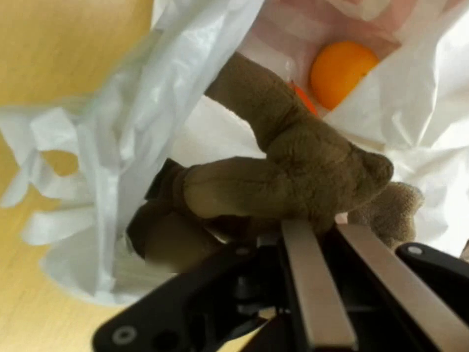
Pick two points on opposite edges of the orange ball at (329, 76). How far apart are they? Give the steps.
Real size ≈ 7.5 cm
Endpoints: (312, 95), (361, 44)
Size in the image = √((361 - 312)² + (95 - 44)²) = 71 px
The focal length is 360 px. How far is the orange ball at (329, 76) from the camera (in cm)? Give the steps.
Depth = focal length · real size / size in the image = 360 · 7.5 / 71 = 38.0 cm
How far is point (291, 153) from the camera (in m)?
0.132
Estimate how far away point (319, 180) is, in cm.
12.9
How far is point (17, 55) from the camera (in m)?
0.297
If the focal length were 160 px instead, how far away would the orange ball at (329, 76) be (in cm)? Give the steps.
Depth = focal length · real size / size in the image = 160 · 7.5 / 71 = 16.9 cm
